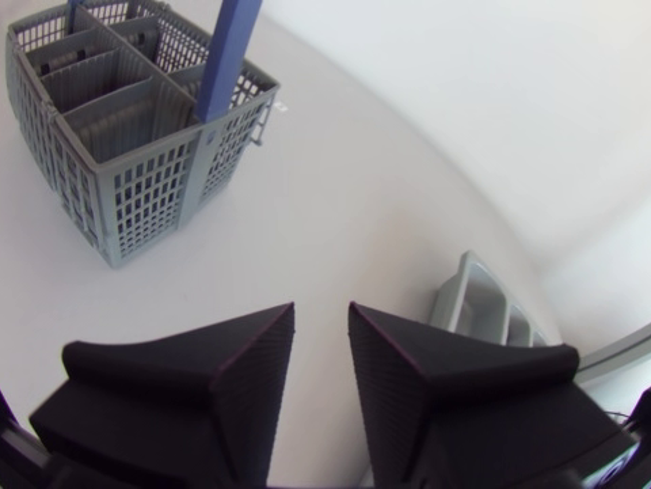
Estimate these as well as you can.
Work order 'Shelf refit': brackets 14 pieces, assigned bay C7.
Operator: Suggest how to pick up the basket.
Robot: Grip it by the blue handle
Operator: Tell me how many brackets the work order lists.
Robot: The work order lists 14 brackets.
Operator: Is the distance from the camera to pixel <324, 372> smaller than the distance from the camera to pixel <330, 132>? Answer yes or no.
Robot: yes
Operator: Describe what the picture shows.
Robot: A pair of dark gripper fingers is above a white surface with a gray compartmented basket with a blue handle at the upper left and a light gray divided tray at the right.
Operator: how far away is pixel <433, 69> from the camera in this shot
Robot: Roughly 50.5 centimeters.
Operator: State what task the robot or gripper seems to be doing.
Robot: Possibly sorting or moving cutlery
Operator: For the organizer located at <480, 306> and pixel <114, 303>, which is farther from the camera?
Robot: It would be the organizer located at <480, 306>.
